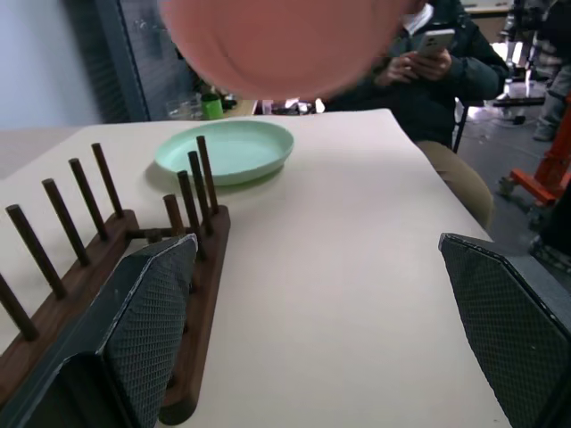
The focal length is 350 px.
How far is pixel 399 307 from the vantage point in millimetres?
254

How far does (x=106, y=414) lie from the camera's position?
0.061 metres

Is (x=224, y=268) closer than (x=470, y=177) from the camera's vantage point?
Yes

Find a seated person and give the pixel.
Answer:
(447, 53)

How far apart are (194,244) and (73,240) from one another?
22.6 cm

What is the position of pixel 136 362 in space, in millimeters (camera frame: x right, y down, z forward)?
(-28, 27, 66)

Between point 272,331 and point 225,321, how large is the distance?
36 mm

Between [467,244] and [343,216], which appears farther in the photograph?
[343,216]

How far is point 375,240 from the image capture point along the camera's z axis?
0.327 meters

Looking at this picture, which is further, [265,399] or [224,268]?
[224,268]

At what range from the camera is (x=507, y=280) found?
0.238ft

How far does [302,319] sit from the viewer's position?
249mm

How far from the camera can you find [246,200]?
0.408 metres

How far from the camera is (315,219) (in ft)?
1.194

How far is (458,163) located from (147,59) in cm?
94.8

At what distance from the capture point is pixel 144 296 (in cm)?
7.1

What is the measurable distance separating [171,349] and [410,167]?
1.434 ft

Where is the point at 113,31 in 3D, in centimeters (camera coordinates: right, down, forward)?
(-45.1, -49.3, 92.5)
